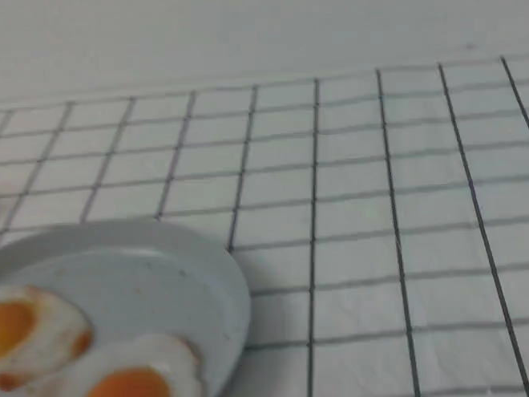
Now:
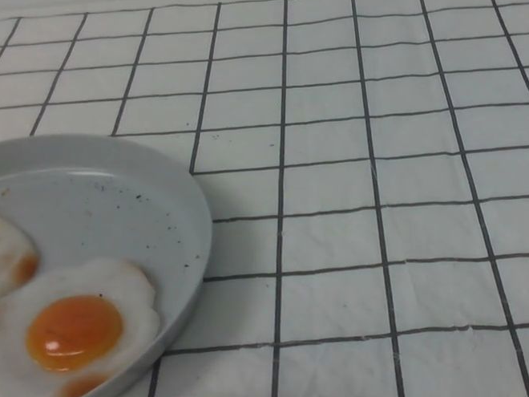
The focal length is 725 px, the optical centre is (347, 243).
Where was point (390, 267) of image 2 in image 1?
[414, 333]
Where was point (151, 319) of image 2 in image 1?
[195, 388]
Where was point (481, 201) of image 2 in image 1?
[498, 270]
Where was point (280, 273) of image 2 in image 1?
[312, 342]
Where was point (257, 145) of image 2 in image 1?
[290, 222]
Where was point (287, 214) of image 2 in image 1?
[318, 286]
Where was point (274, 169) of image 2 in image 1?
[306, 244]
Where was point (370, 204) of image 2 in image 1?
[395, 275]
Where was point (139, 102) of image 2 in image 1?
[182, 182]
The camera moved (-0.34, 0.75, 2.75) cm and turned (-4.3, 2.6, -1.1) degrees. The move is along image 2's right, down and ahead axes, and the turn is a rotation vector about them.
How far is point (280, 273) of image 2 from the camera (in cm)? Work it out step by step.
Same point in image 1: (312, 342)
Lens distortion: small
Corrected for the turn = (312, 342) rotated by (4.3, -2.6, 1.1) degrees = (278, 286)
Shift in y = 286 - 273 = 13 px
Pixels from centre = 286 - 243 = 43 px
Depth = (focal length * move down - pixels from centre * move ahead) / shift = (725 * 0.75 - 43 * 2.75) / 13 = (543.75 - 118.25) / 13 = 425.5 / 13 = 32.7 cm
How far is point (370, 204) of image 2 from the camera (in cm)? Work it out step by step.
Same point in image 1: (395, 275)
Lens distortion: small
Corrected for the turn = (395, 275) rotated by (4.3, -2.6, 1.1) degrees = (362, 221)
Shift in y = 221 - 204 = 17 px
Pixels from centre = 221 - 243 = -22 px
Depth = (focal length * move down - pixels from centre * move ahead) / shift = (725 * 0.75 - (-22) * 2.75) / 17 = (543.75 - (-60.5)) / 17 = 604.25 / 17 = 35.5 cm
